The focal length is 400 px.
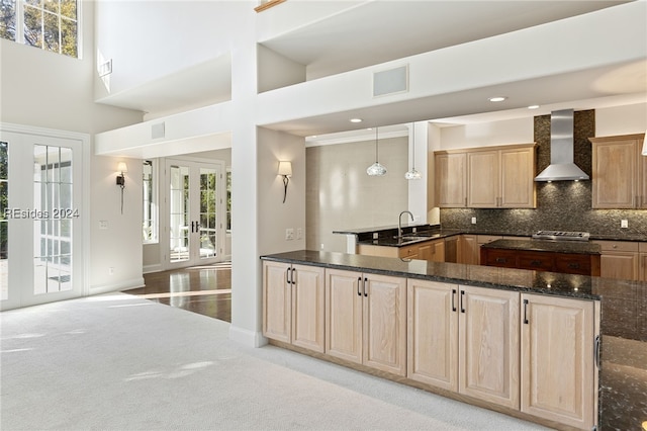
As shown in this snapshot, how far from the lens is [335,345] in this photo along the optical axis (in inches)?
136

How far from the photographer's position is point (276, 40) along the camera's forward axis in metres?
3.91

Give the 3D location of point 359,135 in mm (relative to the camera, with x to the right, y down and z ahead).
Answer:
(761, -1704, 8492)

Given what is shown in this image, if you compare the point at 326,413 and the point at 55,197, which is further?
the point at 55,197

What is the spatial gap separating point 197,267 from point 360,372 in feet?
20.5

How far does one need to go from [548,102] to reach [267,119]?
2389mm

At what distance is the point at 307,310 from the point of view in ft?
11.9

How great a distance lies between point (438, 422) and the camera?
261cm

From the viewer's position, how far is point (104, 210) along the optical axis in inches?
252

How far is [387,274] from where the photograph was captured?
313 cm

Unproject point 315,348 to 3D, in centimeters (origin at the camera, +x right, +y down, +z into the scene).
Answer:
(-7, 119, 358)

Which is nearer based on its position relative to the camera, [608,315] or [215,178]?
[608,315]

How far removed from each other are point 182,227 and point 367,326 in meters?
6.66

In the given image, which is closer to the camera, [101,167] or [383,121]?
[383,121]

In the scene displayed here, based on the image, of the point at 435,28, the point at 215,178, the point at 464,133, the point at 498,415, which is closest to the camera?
the point at 498,415

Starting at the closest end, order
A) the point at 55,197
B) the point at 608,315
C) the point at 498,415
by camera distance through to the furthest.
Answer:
the point at 608,315
the point at 498,415
the point at 55,197

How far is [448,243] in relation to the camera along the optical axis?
22.2 feet

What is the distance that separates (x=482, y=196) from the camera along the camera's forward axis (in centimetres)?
721

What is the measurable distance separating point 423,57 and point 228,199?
7627 mm

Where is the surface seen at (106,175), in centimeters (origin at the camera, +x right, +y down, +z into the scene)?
(-348, -64, 643)

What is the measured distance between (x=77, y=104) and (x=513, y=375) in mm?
6666

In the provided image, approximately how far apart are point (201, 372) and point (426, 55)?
3084mm

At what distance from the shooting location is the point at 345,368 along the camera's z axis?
3.46 metres
